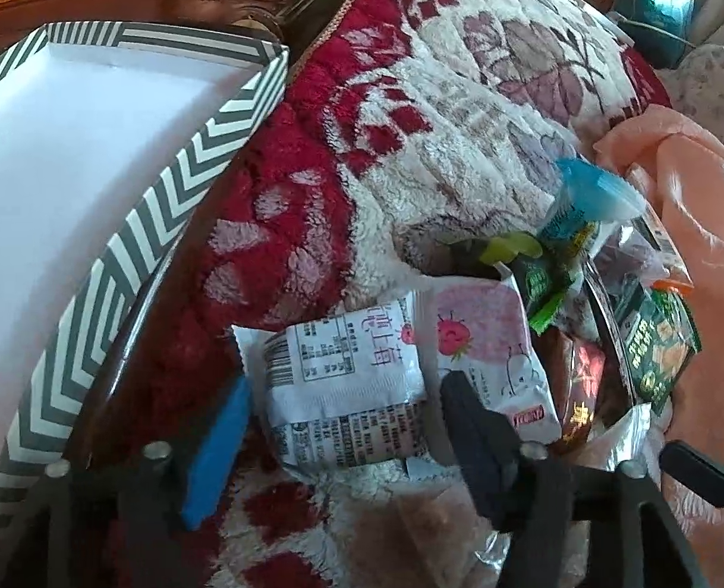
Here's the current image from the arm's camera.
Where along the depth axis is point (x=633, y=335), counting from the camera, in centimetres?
It's about 16.9 cm away.
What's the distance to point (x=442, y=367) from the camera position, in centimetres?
Looks like 13.0 cm.
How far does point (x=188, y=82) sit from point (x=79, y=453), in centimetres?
It's about 20.2 cm.
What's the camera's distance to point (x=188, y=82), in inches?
Approximately 6.8 in.
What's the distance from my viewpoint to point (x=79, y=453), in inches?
Point (x=79, y=453) sits about 3.6 in away.
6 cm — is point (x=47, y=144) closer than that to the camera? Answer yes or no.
no
